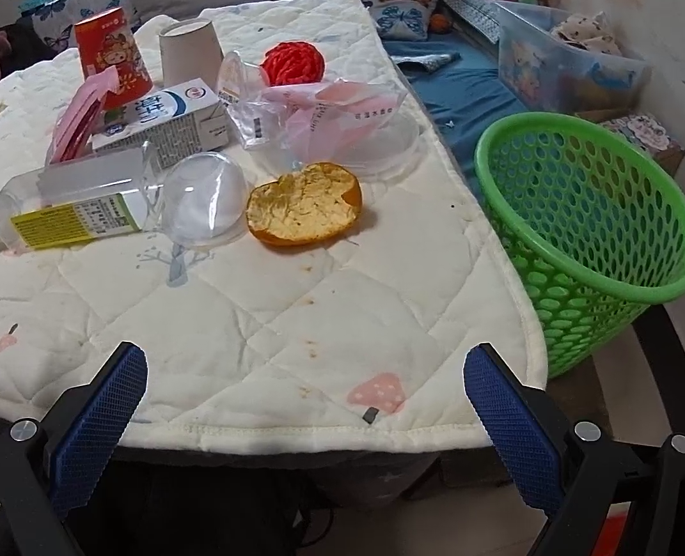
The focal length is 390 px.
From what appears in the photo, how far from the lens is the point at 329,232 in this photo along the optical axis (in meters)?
0.228

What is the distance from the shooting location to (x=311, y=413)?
170mm

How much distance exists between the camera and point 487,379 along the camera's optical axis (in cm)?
9.9

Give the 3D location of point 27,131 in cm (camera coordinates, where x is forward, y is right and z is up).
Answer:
(35.2, -39.3, 17.4)

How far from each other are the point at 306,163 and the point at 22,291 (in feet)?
0.713

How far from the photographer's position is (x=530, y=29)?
0.782 metres

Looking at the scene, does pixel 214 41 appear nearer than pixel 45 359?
No

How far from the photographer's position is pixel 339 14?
1.672 ft

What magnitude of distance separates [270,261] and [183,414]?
3.89 inches

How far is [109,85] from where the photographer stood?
0.232 metres

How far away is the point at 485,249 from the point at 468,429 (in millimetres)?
112

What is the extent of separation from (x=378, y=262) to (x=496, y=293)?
69mm

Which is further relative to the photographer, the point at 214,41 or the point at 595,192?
the point at 595,192

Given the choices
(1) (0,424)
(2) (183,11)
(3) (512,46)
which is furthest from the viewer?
(2) (183,11)

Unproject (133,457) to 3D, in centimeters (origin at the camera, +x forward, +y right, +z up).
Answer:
(17.0, -10.6, -9.7)

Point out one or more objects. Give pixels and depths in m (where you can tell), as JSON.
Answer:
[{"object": "green basket", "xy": [590, 232], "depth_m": 0.461}, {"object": "clear dome lid", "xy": [206, 200]}, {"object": "plastic storage bin", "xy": [565, 60], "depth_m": 0.712}, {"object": "orange peel", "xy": [306, 213], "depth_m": 0.233}, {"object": "clear plastic bag", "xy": [328, 111]}, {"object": "milk carton", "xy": [168, 117], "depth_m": 0.255}]

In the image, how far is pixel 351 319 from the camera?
0.201 m

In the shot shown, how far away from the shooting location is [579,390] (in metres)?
0.433
